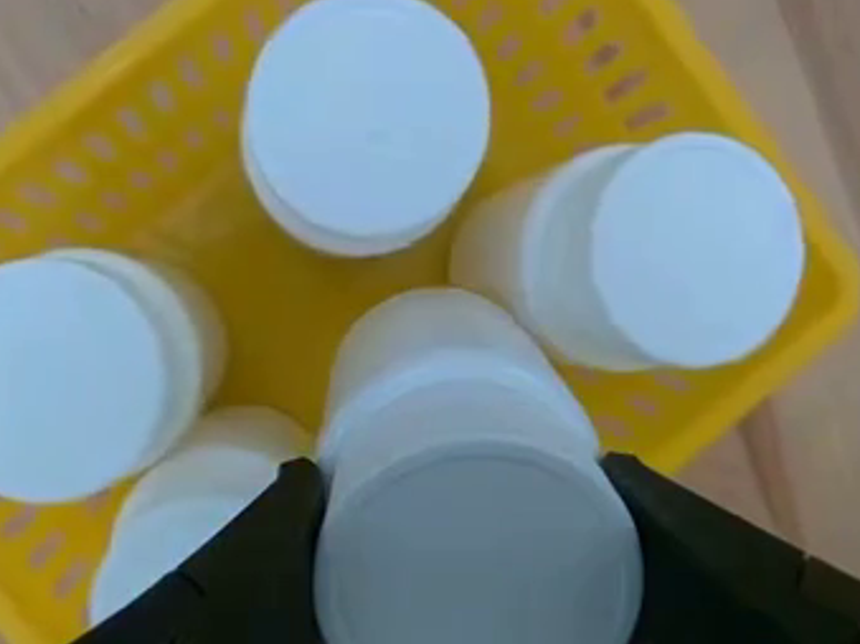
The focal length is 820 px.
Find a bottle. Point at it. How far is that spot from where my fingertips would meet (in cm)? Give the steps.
Where the fingertips would meet: at (453, 487), depth ~ 11.0 cm
Bottle: at (473, 543), depth ~ 8.7 cm
Ahead = object depth - fingertip depth = 8.7 - 11.0 = -2.3 cm
Right of the fingertips ~ 0.0 cm
Down from the fingertips ~ 0.2 cm
Distance = sqrt(ahead**2 + right**2 + down**2) = sqrt((-2.3)**2 + 0.0**2 + 0.2**2) = 2.3 cm
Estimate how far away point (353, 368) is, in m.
0.12
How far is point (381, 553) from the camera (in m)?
0.09
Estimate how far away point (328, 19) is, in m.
0.11
